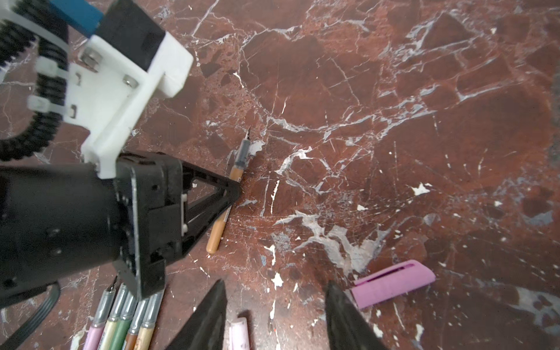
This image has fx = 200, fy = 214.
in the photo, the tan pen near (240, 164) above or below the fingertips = Above.
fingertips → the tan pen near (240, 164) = 12.9 centimetres.
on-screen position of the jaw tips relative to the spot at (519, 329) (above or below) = Above.
